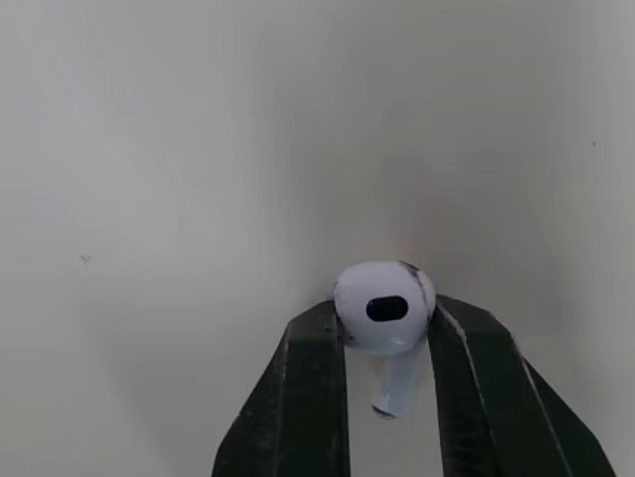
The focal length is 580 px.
(1) How much distance lies between pixel (550, 28) and the earbud at (383, 306), point to point? Tell me briefly.
Solution: I'd say 5.0 centimetres.
(2) Need depth of pixel (600, 50) from the camera. Tell me briefly.
Solution: Its depth is about 8.8 centimetres.
(3) Let me know the depth of the earbud at (383, 306). Tell me briefly.
Solution: I'd estimate 8.9 centimetres.
